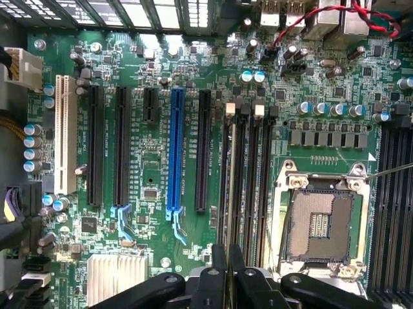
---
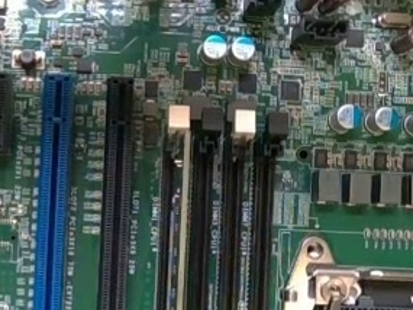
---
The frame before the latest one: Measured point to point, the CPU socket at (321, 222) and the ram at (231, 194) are 8 cm apart.
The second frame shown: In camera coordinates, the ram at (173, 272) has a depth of 19 cm.
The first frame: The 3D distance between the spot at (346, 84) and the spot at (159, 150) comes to 15 cm.
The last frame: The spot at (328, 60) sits 21 cm from the camera.
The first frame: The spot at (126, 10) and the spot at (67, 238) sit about 17 cm from each other.
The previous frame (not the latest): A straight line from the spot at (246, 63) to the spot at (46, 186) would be 18 cm long.
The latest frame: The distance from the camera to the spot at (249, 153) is 19 cm.
